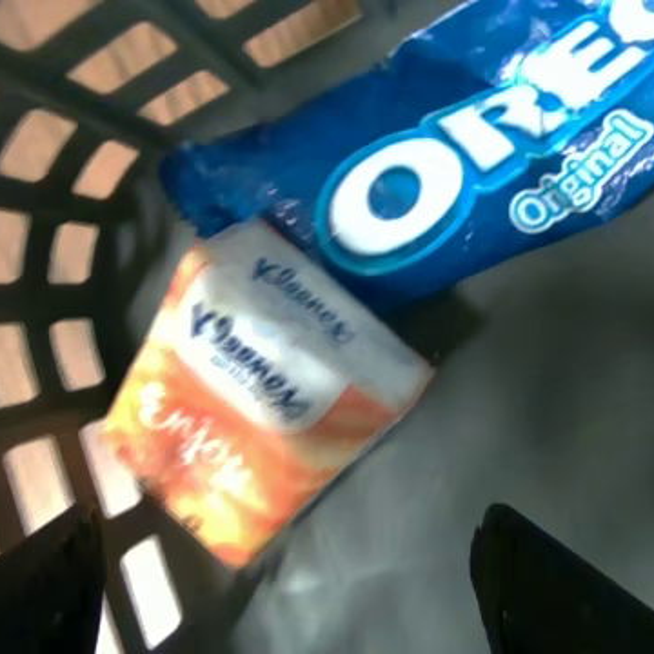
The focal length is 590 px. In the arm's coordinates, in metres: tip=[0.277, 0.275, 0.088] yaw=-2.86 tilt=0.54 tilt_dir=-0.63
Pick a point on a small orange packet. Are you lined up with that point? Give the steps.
Small orange packet: at (271, 380)
Spot straight below the gripper: (327, 486)
Gap right in the picture: about -0.009 m
Gap up in the picture: about 0.022 m
Picture right, in the arm's axes = (cos(yaw), sin(yaw)) = (cos(-2.86), sin(-2.86)) = (-0.961, -0.278)
Picture up, in the arm's axes = (-sin(yaw), cos(yaw)) = (0.278, -0.961)
Move = gap right * picture right + gap up * picture up = -0.009 * (-0.961, -0.278) + 0.022 * (0.278, -0.961) = (0.015, -0.019) m
Target = tip + move = (0.277, 0.275) + (0.015, -0.019) = (0.292, 0.256) m
Distance to move = sqrt(0.015^2 + (-0.019)^2) = 0.024 m
Lined up (within 0.02 m)? 0.024 >= 0.02, so no
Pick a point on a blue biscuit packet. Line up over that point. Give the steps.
Blue biscuit packet: at (533, 109)
Spot straight below the gripper: (327, 486)
Gap right in the picture: about 0.038 m
Gap up in the picture: about 0.080 m
Picture right, in the arm's axes = (cos(yaw), sin(yaw)) = (cos(-2.86), sin(-2.86)) = (-0.961, -0.278)
Picture up, in the arm's axes = (-sin(yaw), cos(yaw)) = (0.278, -0.961)
Move = gap right * picture right + gap up * picture up = 0.038 * (-0.961, -0.278) + 0.080 * (0.278, -0.961) = (-0.014, -0.087) m
Target = tip + move = (0.277, 0.275) + (-0.014, -0.087) = (0.263, 0.188) m
Distance to move = sqrt((-0.014)^2 + (-0.087)^2) = 0.088 m
Lined up before moving (within 0.02 m)? 0.088 >= 0.02, so no
